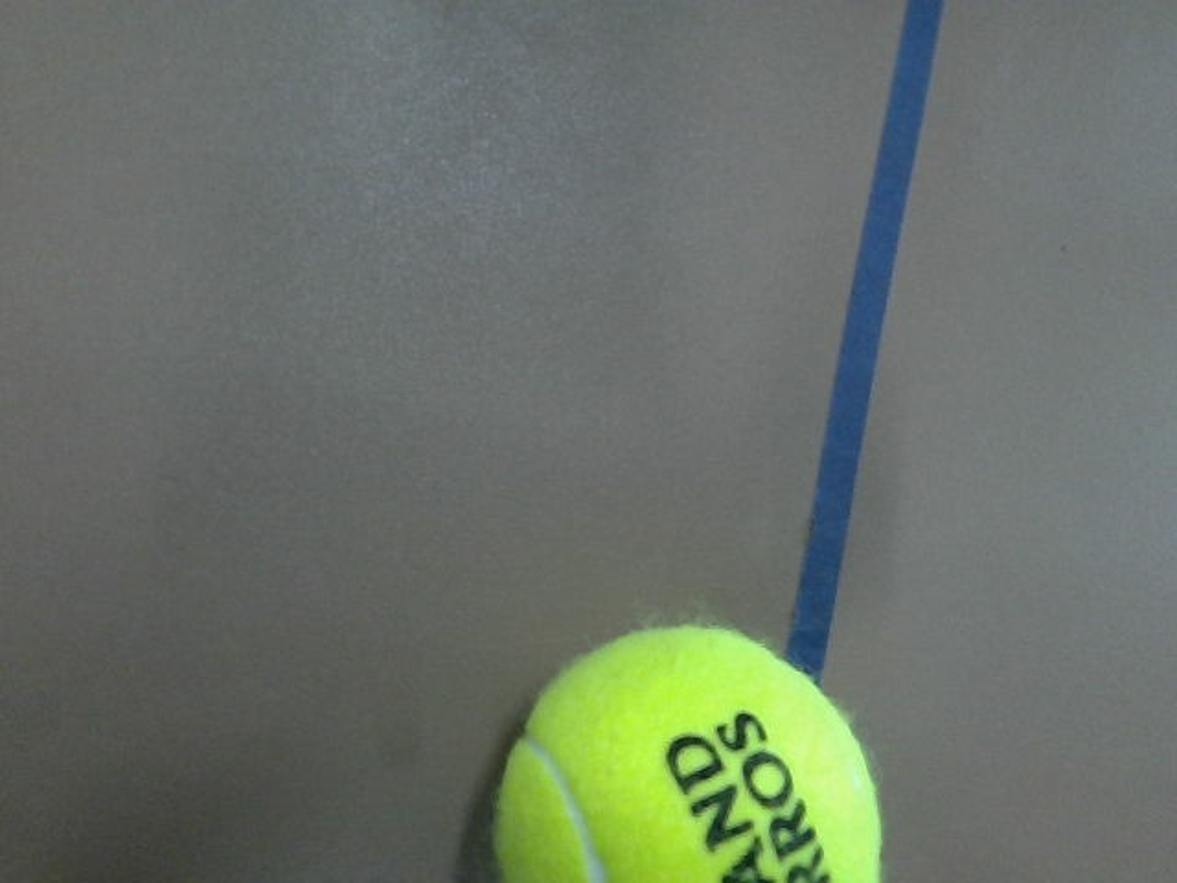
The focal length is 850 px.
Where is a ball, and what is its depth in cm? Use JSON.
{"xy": [681, 758], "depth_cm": 13.1}
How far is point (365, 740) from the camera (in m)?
0.174
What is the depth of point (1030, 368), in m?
0.217
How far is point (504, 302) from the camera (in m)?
0.184
